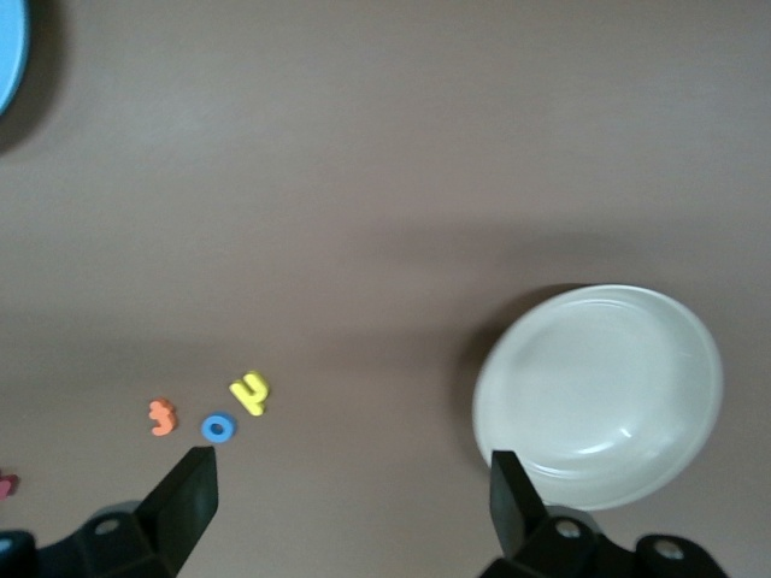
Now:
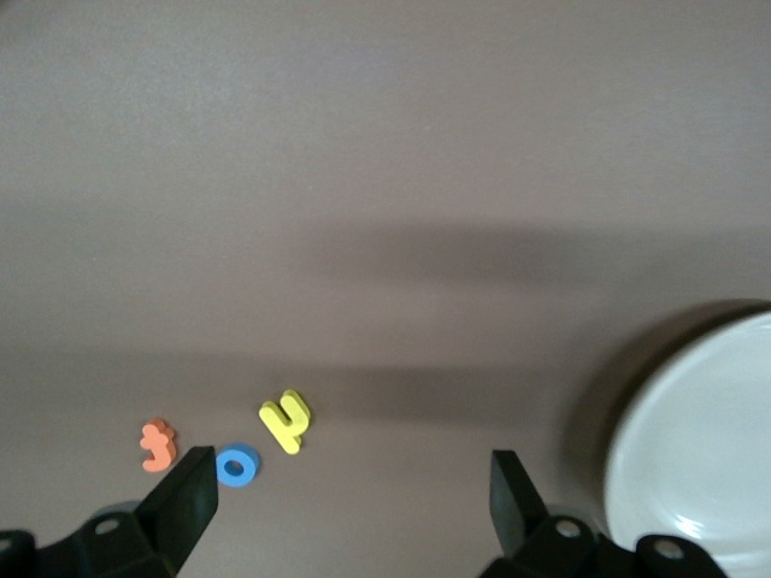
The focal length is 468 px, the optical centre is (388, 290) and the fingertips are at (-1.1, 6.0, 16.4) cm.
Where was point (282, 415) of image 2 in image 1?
[247, 388]
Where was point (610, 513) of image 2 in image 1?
[477, 438]
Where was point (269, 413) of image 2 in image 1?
[238, 388]
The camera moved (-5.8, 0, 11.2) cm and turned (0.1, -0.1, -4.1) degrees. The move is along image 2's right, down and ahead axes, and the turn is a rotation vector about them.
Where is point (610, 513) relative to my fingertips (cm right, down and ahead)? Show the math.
In image 1: (477, 438)
Lens distortion: small
Corrected for the turn = (477, 438) rotated by (-0.1, 0.1, 4.1) degrees = (467, 445)
Parallax in x = 467 − 610 = -143 px
Pixels from centre = 467 − 388 = 79 px
Depth = (focal length × move right − pixels from centre × move ahead) ÷ parallax = (468 × (-5.8) − 79 × 11.2) ÷ (-143) = (-2714.4 − 884.8) ÷ (-143) = -3599.2 ÷ (-143) = 25.2 cm
Right of the camera ≈ 12.1 cm
Down from the camera ≈ 12.2 cm
From the fingertips = (right, down, depth) − fingertips = (12.1, 12.2, 25.2) − (-1.1, 6.0, 16.4) = (13.2, 6.2, 8.8) cm
If I closed now, would that point be between the fingertips? no
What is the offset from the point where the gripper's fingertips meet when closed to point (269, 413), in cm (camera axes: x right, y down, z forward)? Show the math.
In image 1: (238, 388)
Lens distortion: small
Corrected for the turn = (238, 388) rotated by (-0.1, 0.1, 4.1) degrees = (232, 378)
Parallax in x = 232 − 269 = -37 px
Pixels from centre = 232 − 388 = -156 px
Depth = (focal length × move right − pixels from centre × move ahead) ÷ parallax = (468 × (-5.8) − (-156) × 11.2) ÷ (-37) = (-2714.4 − (-1747.2)) ÷ (-37) = -967.2 ÷ (-37) = 26.1 cm
Right of the camera = (x − centre x) × depth ÷ focal length = (269 − 388) × 26.1 ÷ 468 = -6.6 cm
Down from the camera = (y − centre y) × depth ÷ focal length = (413 − 290) × 26.1 ÷ 468 = 6.9 cm
From the fingertips = (right, down, depth) − fingertips = (-6.6, 6.9, 26.1) − (-1.1, 6.0, 16.4) = (-5.5, 0.9, 9.7) cm
If I closed now, would that point be between the fingertips? no
